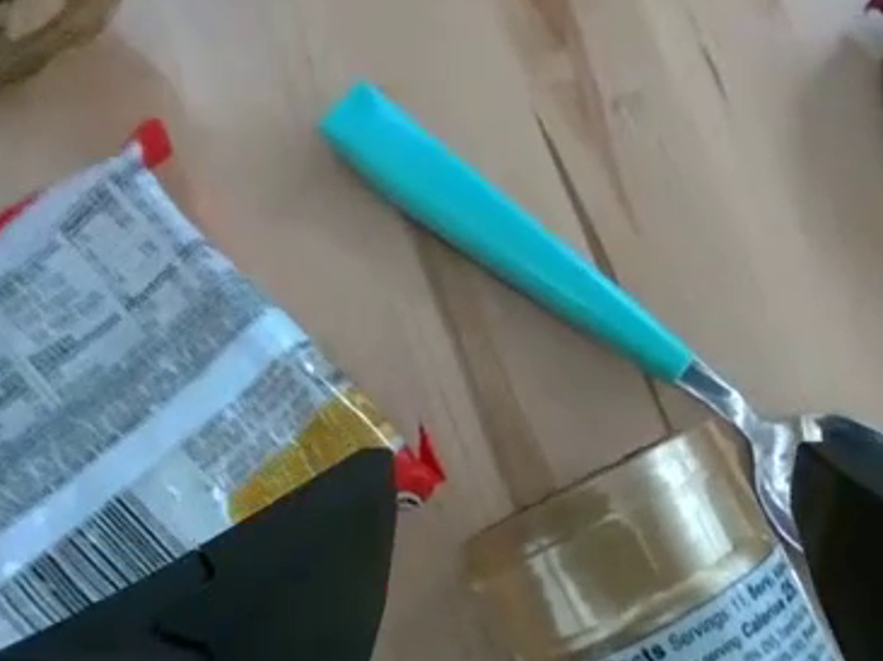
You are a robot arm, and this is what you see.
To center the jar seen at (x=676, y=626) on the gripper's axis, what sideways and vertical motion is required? right by 13 mm, down by 35 mm
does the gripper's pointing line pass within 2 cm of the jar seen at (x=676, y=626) no
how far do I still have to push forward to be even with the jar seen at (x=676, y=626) 13 mm
